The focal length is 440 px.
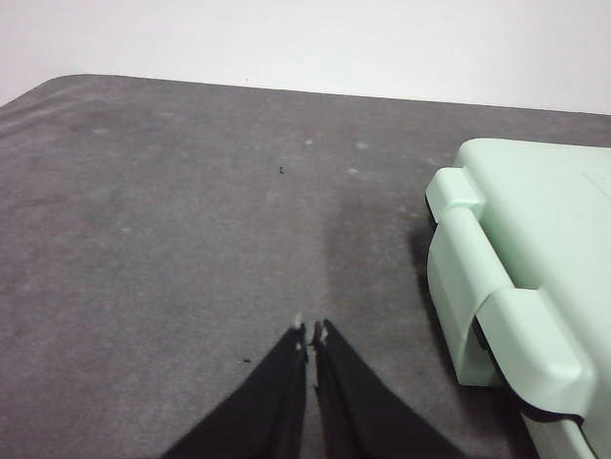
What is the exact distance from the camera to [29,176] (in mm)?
412

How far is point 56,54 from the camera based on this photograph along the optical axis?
0.661 meters

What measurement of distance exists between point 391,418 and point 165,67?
0.694 metres

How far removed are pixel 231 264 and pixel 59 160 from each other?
236 millimetres

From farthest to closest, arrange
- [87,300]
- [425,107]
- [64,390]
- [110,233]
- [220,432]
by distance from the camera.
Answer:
[425,107], [110,233], [87,300], [64,390], [220,432]

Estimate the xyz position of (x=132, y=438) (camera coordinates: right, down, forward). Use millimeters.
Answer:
(-82, 99, 214)

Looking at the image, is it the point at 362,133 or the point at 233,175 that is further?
the point at 362,133

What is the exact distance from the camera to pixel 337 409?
3.48 inches

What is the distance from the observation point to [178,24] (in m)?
0.639

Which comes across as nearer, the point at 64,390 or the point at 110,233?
the point at 64,390

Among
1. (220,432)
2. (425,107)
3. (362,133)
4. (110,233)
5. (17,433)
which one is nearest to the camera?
(220,432)

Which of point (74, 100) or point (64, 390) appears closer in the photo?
point (64, 390)

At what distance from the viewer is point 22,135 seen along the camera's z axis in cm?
48.4

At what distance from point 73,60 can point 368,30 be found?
0.436 m

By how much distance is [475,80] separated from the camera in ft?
2.238

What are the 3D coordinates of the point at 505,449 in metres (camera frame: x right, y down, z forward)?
(0.099, 0.109, 0.221)

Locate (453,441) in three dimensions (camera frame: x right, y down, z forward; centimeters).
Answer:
(7.4, 10.6, 22.3)

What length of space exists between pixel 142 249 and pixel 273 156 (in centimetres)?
19.7

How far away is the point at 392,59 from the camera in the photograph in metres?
0.665

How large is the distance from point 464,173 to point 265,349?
17.3cm

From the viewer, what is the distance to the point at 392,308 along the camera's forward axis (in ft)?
0.986

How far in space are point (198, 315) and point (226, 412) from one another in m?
0.213

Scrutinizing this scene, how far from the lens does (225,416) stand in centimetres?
7.8
